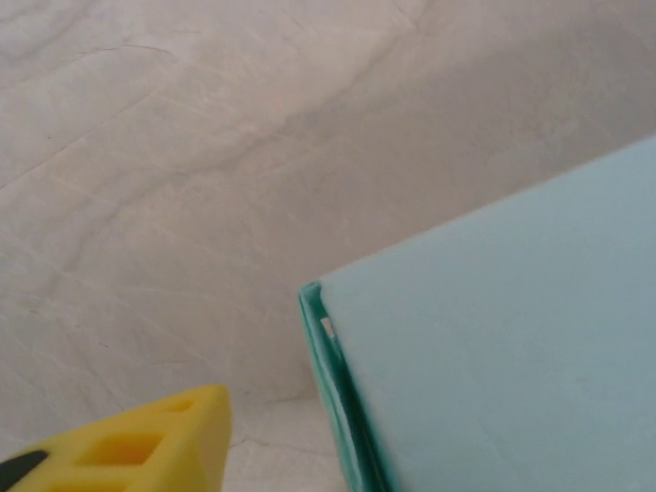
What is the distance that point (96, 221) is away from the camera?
0.630 feet

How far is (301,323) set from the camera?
17.3 cm

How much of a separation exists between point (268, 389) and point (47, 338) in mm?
106

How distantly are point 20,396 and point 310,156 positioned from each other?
168 millimetres

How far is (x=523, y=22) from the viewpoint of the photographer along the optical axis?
18.2 cm

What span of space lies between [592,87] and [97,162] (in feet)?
0.731

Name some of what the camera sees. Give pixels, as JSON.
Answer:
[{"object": "lifted teal panel", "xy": [497, 343]}]

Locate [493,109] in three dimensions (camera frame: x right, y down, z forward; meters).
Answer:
(0.070, -0.057, 0.177)

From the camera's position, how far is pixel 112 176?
195mm

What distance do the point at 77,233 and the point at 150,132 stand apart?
5.9 centimetres

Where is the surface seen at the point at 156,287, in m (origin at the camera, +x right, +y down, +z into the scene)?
(-0.075, 0.018, 0.182)

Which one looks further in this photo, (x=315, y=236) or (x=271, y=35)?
(x=271, y=35)

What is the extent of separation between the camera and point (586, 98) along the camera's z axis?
17.2 cm

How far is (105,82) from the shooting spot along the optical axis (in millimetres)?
205

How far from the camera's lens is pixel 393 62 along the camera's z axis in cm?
18.6

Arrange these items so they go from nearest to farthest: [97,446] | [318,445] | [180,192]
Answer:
[97,446] < [318,445] < [180,192]

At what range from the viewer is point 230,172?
0.187 metres

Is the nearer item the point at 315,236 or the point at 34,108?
the point at 315,236
